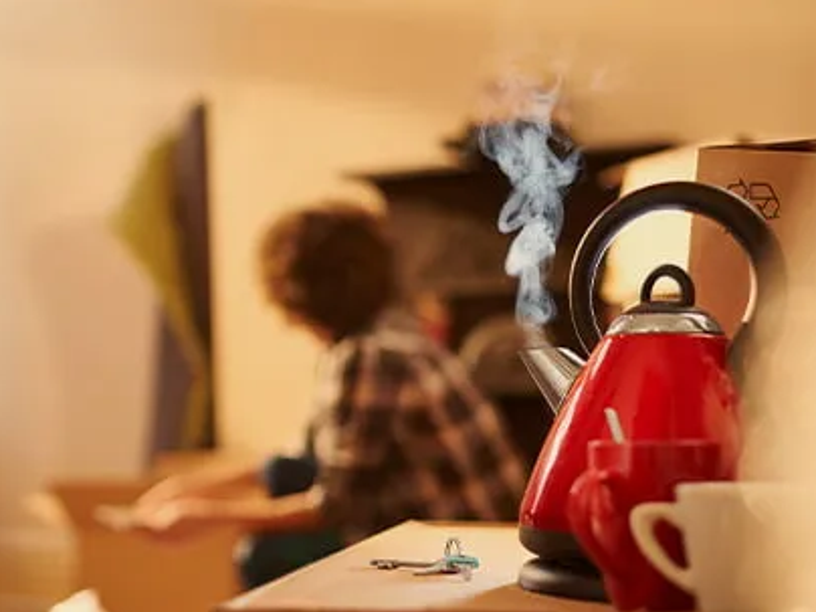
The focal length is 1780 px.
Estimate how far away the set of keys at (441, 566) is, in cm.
106.0
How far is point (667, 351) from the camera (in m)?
0.994
